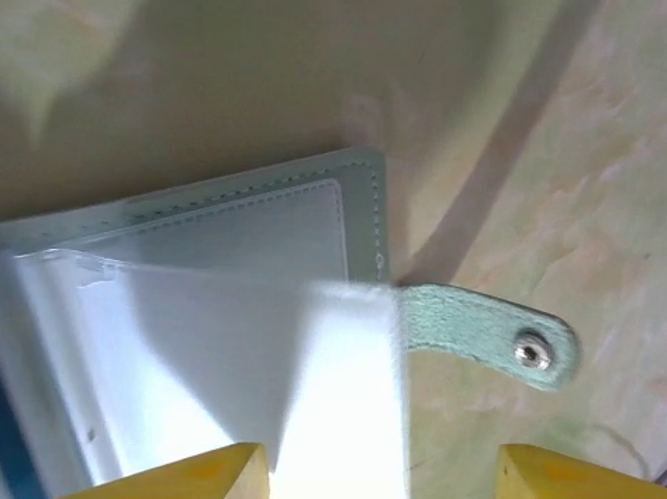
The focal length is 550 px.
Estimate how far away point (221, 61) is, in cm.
10.3
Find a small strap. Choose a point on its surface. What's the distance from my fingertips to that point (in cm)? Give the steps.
Where the fingertips would meet: at (380, 436), depth ≈ 9.5 cm
Small strap: at (487, 332), depth ≈ 14.8 cm
Ahead = object depth - fingertip depth = 14.8 - 9.5 = 5.3 cm
Right of the fingertips ≈ 2.9 cm
Down from the fingertips ≈ -1.1 cm
Total distance = sqrt(ahead^2 + right^2 + down^2) = sqrt(5.3^2 + 2.9^2 + (-1.1)^2) = 6.1 cm
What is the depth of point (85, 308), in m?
0.092
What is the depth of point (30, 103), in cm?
8.6
